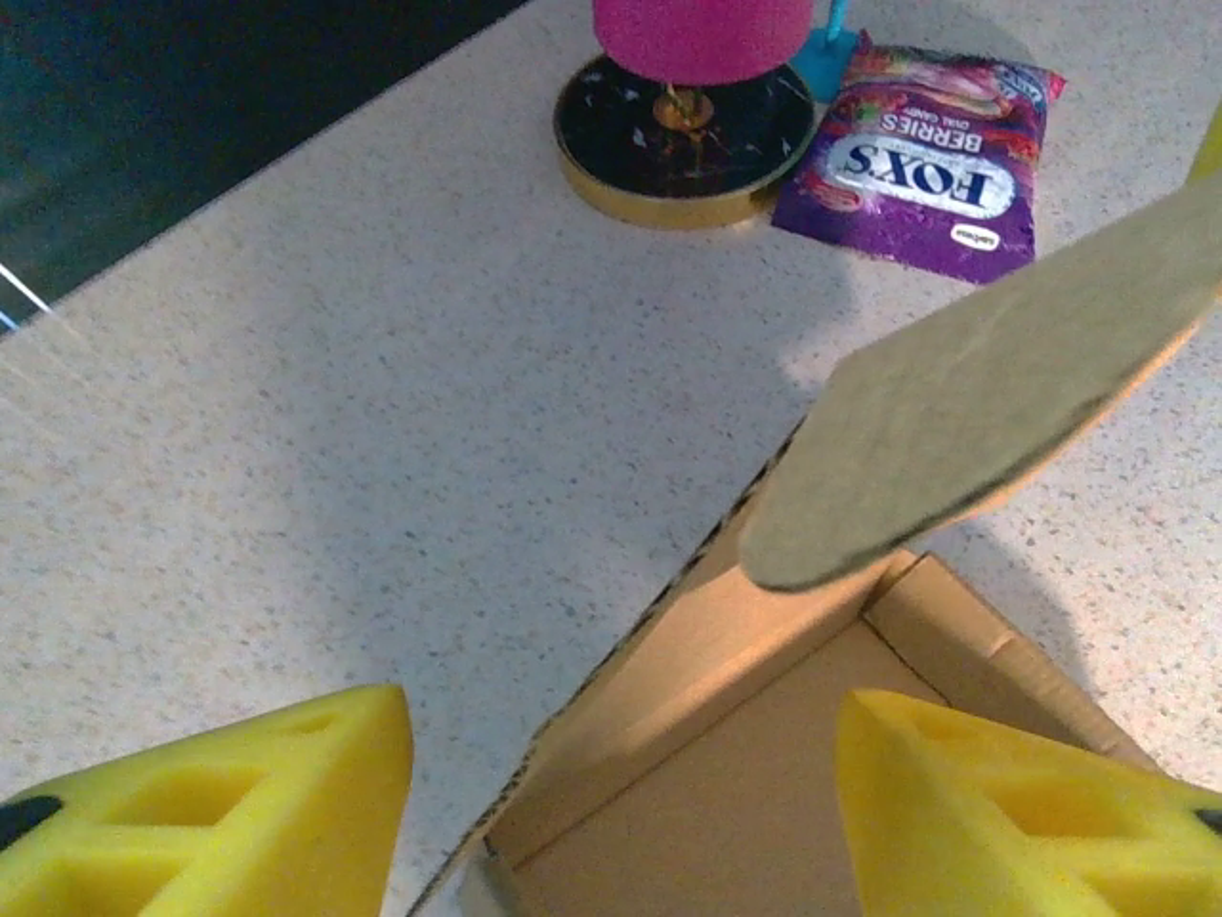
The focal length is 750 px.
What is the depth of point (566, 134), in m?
0.436
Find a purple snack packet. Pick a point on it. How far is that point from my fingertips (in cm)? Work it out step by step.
Where the fingertips would meet: pixel (621, 730), depth ~ 9.3 cm
Purple snack packet: pixel (927, 163), depth ~ 39.4 cm
Ahead = object depth - fingertip depth = 39.4 - 9.3 = 30.1 cm
Right of the fingertips ~ 16.8 cm
Down from the fingertips ~ -19.1 cm
Total distance = sqrt(ahead**2 + right**2 + down**2) = sqrt(30.1**2 + 16.8**2 + (-19.1)**2) = 39.4 cm
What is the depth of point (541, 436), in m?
0.362
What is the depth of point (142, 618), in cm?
33.0
